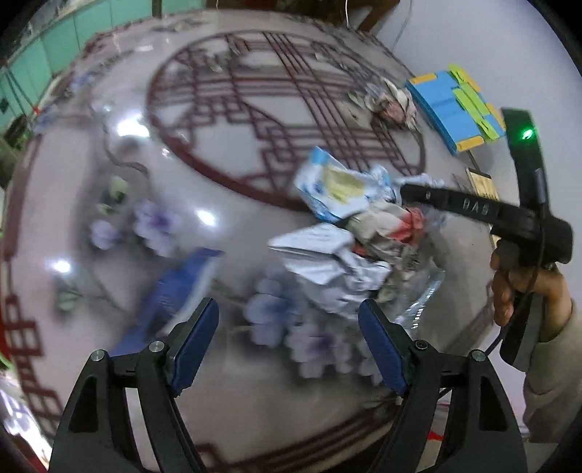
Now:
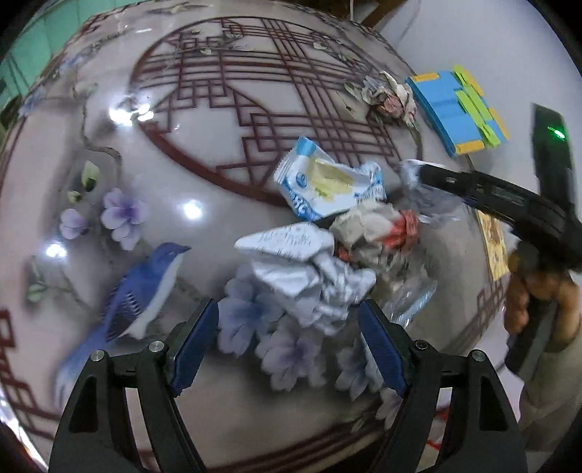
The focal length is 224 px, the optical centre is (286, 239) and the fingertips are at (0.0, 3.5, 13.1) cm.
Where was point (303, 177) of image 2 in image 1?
[320, 183]
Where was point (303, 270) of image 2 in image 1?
[328, 263]
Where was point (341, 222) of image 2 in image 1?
[356, 221]
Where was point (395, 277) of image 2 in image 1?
[406, 267]
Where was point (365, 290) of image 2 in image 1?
[381, 279]
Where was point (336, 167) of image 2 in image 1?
[347, 173]
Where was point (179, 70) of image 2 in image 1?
[193, 87]
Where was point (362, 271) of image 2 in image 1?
[377, 264]
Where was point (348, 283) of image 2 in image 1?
[367, 274]
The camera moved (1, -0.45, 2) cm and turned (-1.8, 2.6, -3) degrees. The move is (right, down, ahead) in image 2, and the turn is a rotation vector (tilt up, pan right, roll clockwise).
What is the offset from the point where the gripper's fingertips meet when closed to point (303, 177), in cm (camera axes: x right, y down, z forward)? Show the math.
Same point in image 1: (320, 183)
Lens distortion: small
With the camera's turn undone = (320, 183) rotated by (1.8, -2.6, 3) degrees = (313, 177)
Disparity in x = 313 − 303 = 10 px
Pixels from centre = 313 − 286 = 27 px
Depth = (focal length × move right − pixels from centre × move ahead) / disparity = (224 × 1 − 27 × 2) / 10 = (224 − 54) / 10 = 170 / 10 = 17.0 cm
Right of the camera ≈ 1.3 cm
Down from the camera ≈ -4.9 cm
Offset = (right, down, depth) − fingertips = (1.3, -4.9, 17.0) − (0.0, 3.5, 13.1) = (1.3, -8.4, 3.9) cm
If I closed now, would that point be between the fingertips? no
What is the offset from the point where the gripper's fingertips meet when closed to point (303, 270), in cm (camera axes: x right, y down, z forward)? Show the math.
Same point in image 1: (328, 263)
Lens distortion: too large to triangulate
Estimated depth ≈ 11.2 cm
Right of the camera = (x − centre x) × depth / focal length = (303 − 286) × 11.2 / 224 = 0.8 cm
Down from the camera = (y − centre y) × depth / focal length = (270 − 239) × 11.2 / 224 = 1.6 cm
Offset = (right, down, depth) − fingertips = (0.8, 1.6, 11.2) − (0.0, 3.5, 13.1) = (0.8, -1.9, -1.9) cm
If I closed now, would that point be between the fingertips? no
